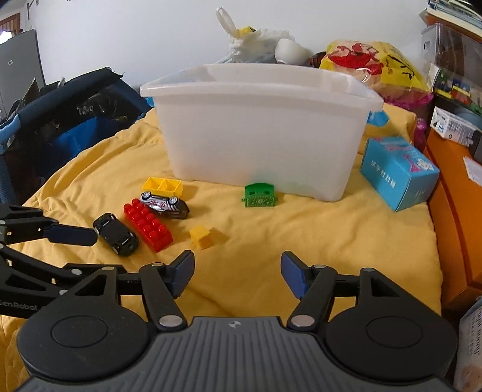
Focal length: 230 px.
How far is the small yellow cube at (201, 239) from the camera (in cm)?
24.0
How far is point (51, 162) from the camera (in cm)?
54.1
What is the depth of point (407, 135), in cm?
28.0
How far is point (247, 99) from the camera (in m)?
0.206
